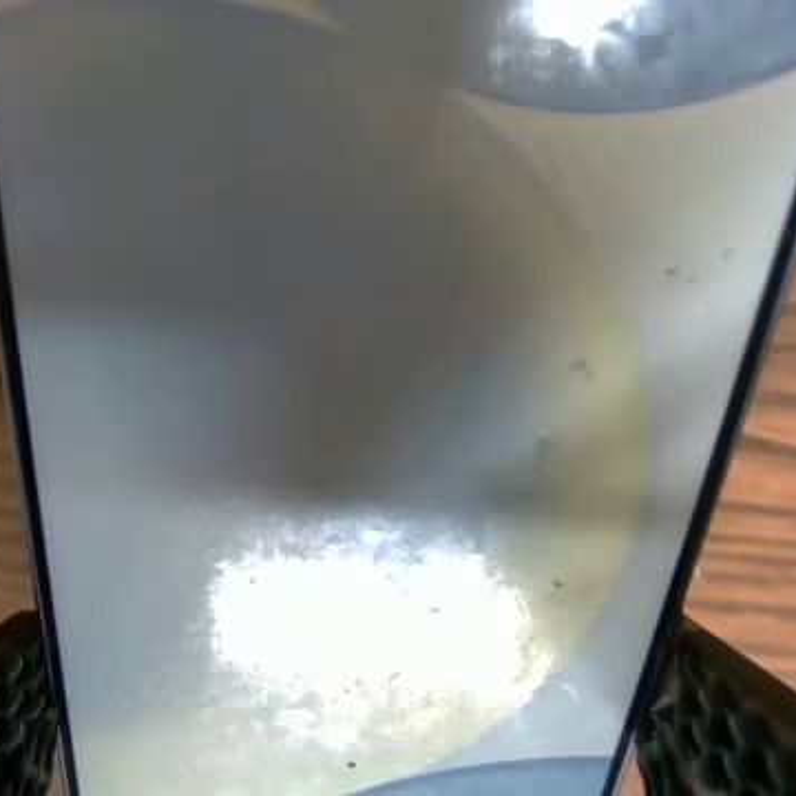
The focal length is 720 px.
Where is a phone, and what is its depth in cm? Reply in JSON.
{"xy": [396, 231], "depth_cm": 6.4}
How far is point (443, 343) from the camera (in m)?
0.068
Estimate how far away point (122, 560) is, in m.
0.080
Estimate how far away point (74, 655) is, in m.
0.087
